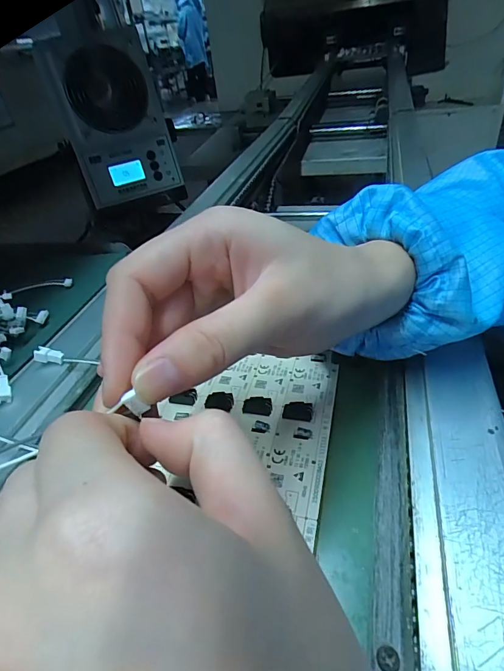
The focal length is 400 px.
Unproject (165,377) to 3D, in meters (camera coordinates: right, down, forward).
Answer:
(-0.029, 0.014, 0.135)

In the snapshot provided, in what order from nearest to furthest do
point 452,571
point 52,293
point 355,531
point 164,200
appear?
1. point 452,571
2. point 355,531
3. point 52,293
4. point 164,200

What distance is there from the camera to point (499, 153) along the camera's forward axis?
0.284 metres

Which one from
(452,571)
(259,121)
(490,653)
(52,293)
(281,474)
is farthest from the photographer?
(259,121)

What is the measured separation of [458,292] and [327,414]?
0.317 feet

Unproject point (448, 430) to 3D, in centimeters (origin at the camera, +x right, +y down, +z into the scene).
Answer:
(10.1, 4.9, 20.5)

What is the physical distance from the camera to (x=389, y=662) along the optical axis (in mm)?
133

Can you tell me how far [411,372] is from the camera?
23.4 centimetres

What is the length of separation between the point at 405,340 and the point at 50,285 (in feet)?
1.067

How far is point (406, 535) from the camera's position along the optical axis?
16.7cm

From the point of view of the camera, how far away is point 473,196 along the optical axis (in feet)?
0.840

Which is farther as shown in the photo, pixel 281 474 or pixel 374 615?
pixel 281 474

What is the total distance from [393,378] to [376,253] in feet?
0.269

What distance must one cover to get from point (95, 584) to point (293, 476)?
14.9cm

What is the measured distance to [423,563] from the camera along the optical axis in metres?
0.161

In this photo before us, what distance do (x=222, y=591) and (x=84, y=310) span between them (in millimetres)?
320

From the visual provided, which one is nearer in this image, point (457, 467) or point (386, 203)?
point (457, 467)

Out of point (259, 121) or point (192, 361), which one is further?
point (259, 121)

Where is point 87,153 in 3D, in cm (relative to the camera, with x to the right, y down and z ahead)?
(-24.3, -27.0, 59.2)

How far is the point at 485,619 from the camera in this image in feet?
0.460

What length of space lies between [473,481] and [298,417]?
9.1 centimetres

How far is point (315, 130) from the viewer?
103.4 centimetres

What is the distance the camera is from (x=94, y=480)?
0.254ft
